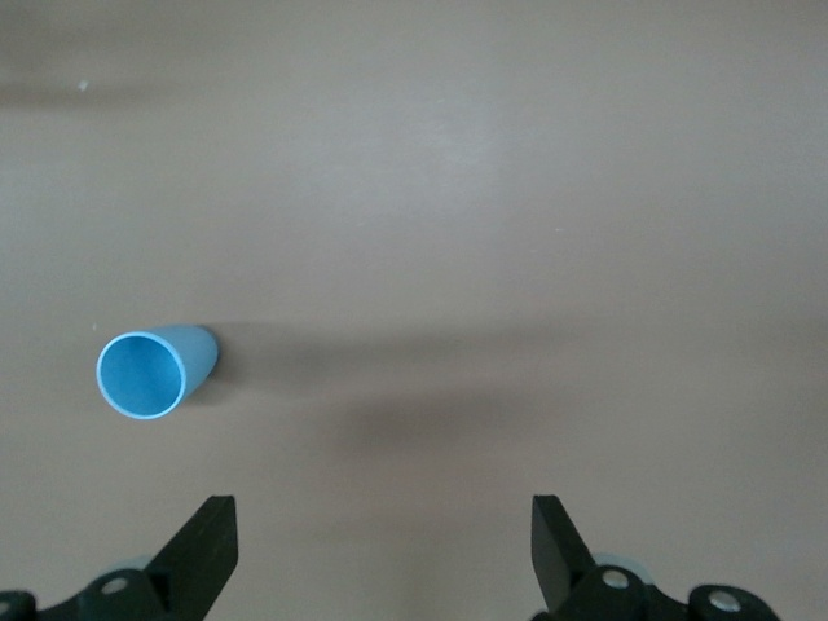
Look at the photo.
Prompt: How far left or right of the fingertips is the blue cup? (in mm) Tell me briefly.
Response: Maybe 266 mm to the left.

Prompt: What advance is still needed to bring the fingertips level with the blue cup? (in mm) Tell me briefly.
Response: About 348 mm along the axis.

